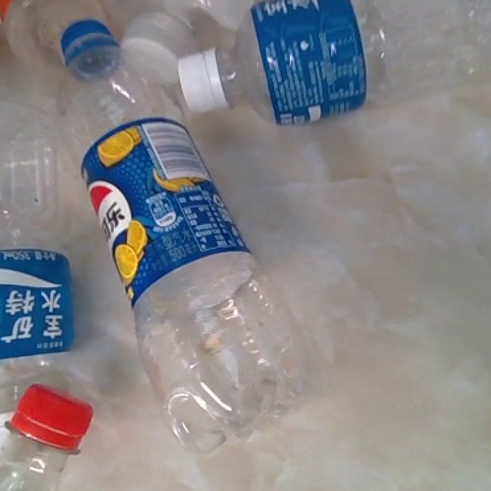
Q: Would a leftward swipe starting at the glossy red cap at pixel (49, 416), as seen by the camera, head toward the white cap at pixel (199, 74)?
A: no
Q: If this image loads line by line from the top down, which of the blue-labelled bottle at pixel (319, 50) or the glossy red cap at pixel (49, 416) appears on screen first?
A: the blue-labelled bottle
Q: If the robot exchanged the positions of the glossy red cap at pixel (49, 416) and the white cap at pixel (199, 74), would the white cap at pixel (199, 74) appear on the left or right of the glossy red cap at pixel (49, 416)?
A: left
